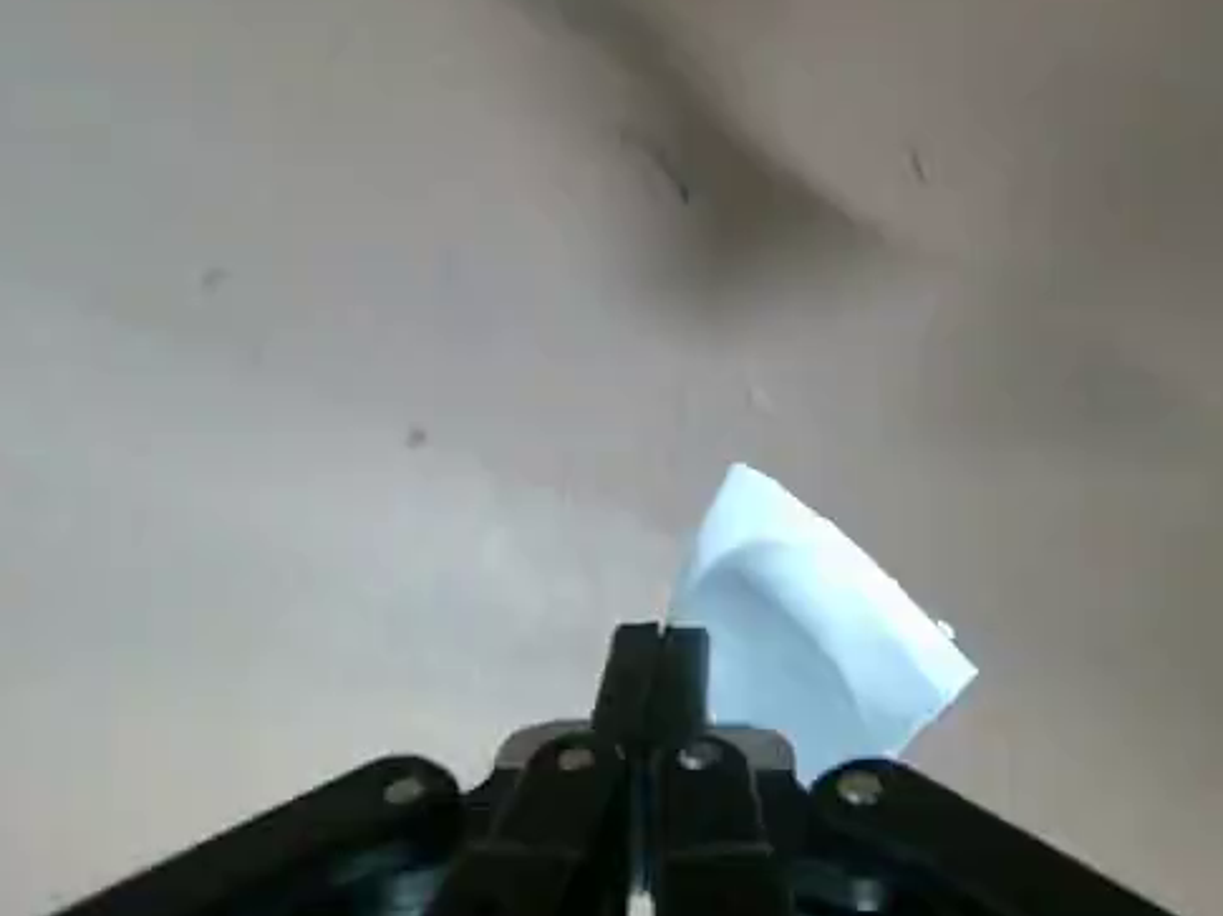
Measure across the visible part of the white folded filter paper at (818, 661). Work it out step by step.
Real span ≈ 5.2 cm
Edge pixels: (691, 548), (910, 743)
Span in pixels = sqrt((910 - 691)^2 + (743 - 548)^2) = 293 px
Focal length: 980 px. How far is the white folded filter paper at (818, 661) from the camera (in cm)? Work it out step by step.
Distance from the camera = focal length * real span / span in pixels = 980 * 5.2 / 293 = 17.4 cm
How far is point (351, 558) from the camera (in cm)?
23.9
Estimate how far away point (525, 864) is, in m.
0.08
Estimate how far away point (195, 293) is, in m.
0.21
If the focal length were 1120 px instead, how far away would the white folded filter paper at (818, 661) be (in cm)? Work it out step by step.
Distance from the camera = focal length * real span / span in pixels = 1120 * 5.2 / 293 = 19.9 cm
